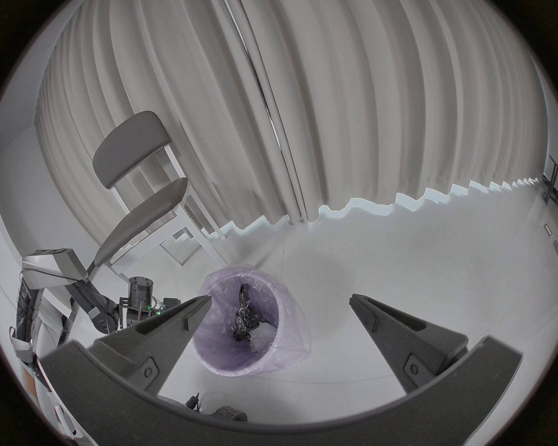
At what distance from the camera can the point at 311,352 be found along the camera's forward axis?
1.144 ft

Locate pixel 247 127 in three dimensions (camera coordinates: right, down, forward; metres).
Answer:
(-0.127, -0.397, 0.554)

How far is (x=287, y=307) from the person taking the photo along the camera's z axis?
280 millimetres

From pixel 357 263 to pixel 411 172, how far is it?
0.506 metres

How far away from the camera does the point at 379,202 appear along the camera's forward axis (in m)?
0.667

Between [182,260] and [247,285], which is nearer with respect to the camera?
[247,285]

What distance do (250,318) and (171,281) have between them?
2.277 feet

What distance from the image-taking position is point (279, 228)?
2.688ft

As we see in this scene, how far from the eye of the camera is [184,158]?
667 mm

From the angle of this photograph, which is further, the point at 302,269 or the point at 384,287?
the point at 302,269

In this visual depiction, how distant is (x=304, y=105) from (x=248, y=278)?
634mm

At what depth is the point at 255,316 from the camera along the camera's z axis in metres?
0.354

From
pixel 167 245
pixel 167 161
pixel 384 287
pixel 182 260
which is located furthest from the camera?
pixel 167 245

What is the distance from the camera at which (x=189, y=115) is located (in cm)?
48.9

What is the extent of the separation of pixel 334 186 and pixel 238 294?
1.937ft

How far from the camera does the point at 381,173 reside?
1.871 feet

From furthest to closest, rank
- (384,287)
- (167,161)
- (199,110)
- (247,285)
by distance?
(167,161) → (199,110) → (384,287) → (247,285)

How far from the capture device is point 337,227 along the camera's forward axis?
0.697 meters

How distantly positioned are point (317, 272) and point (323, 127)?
56.1 cm

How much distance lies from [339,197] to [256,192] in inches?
15.87

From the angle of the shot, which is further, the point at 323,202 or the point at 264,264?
the point at 323,202

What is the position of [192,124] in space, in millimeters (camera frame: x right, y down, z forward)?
(-365, -420, 516)

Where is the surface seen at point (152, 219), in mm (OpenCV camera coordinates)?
(-331, -10, 322)
